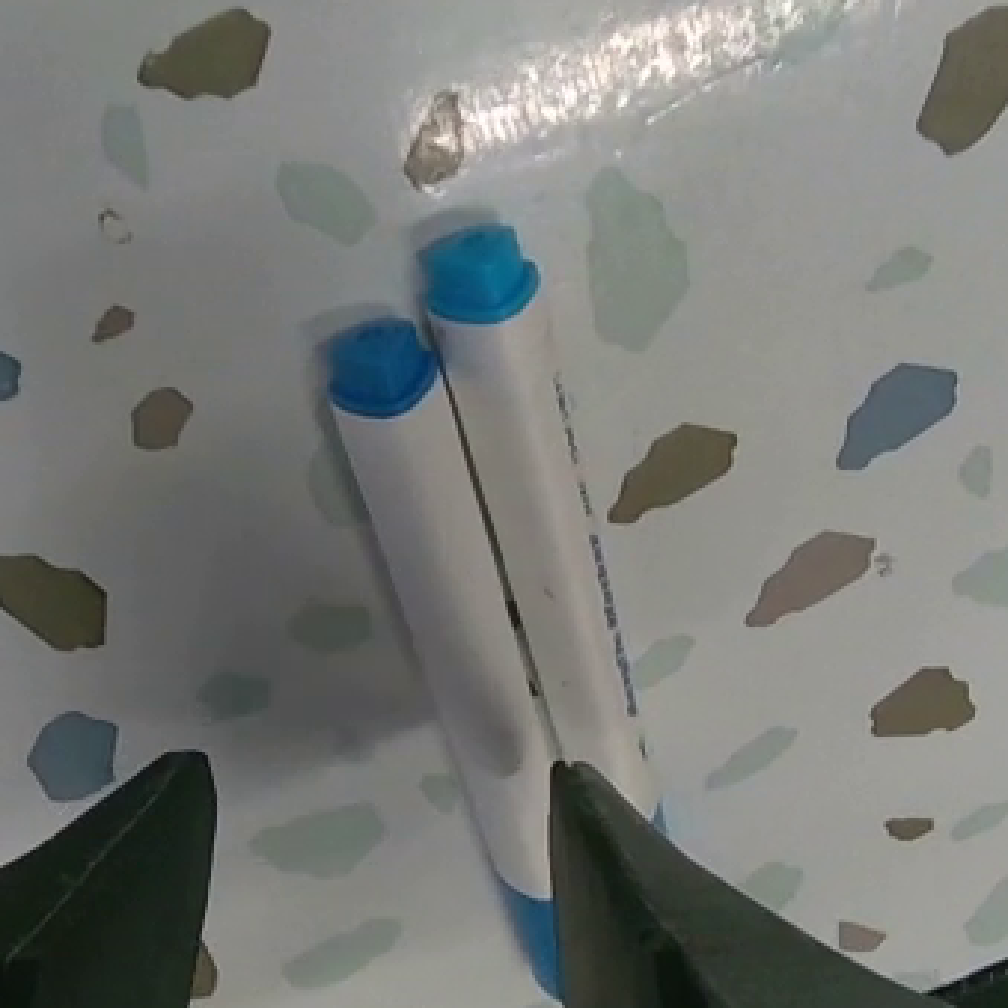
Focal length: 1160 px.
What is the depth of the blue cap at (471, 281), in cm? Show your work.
Actual size ≈ 1.1 cm
Endpoints: (430, 302), (523, 255)
Apparent size = √((523 − 430)² + (302 − 255)²) = 104 px
Distance = focal length × actual size ÷ apparent size = 1160 × 1.1 ÷ 104 = 12.3 cm
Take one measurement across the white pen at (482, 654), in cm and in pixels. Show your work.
Actual size ≈ 1.3 cm
Endpoints: (424, 671), (515, 645)
Apparent size = √((515 − 424)² + (671 − 645)²) = 95 px
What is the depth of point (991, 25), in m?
0.130
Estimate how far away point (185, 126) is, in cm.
11.8
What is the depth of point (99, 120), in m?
0.116
